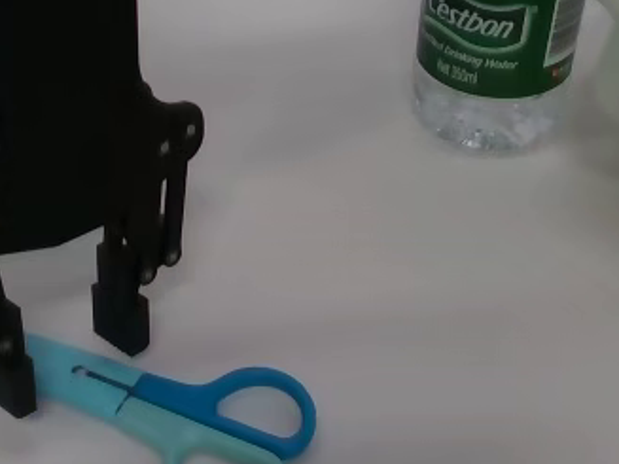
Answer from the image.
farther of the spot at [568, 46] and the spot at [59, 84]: The spot at [568, 46].
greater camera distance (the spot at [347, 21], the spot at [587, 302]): The spot at [347, 21].
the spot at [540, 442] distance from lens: 346 mm.
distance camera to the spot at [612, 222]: 421 mm.
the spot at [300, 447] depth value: 337 mm.
